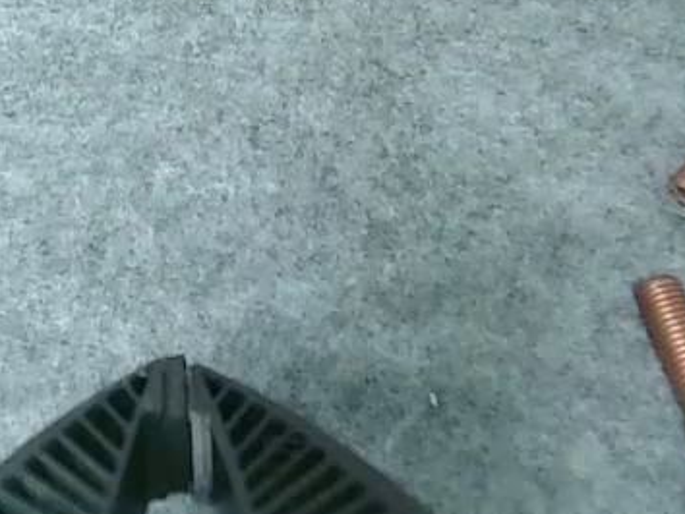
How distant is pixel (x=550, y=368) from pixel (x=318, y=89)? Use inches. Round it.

3 in

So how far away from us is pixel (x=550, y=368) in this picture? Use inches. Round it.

8 in

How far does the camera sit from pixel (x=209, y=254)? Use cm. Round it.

19 cm

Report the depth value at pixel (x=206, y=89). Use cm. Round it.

21 cm

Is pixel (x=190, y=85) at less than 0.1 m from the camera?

no

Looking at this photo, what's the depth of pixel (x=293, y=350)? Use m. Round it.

0.18 m

